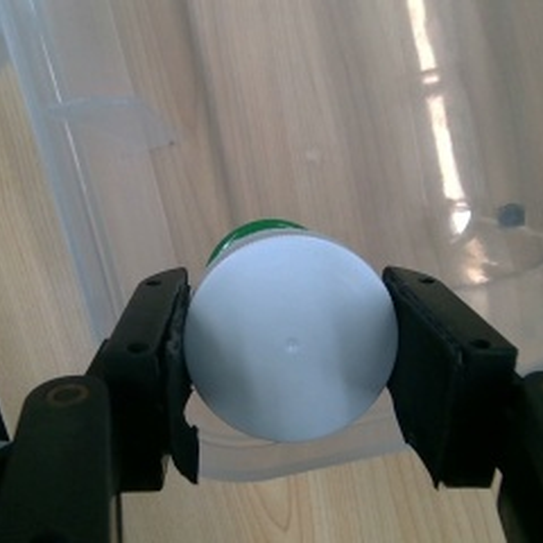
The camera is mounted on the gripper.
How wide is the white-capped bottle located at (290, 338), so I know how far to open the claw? 3.7 centimeters, roughly.
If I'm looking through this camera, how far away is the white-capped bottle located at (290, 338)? 8.6 centimeters or so.
